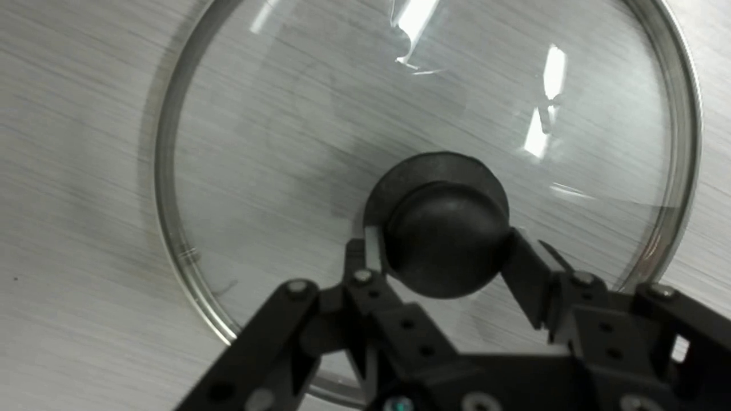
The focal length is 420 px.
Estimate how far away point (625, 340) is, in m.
0.092
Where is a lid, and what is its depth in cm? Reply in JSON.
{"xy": [333, 87], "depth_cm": 17.7}
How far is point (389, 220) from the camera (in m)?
0.162
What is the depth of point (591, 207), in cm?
19.9
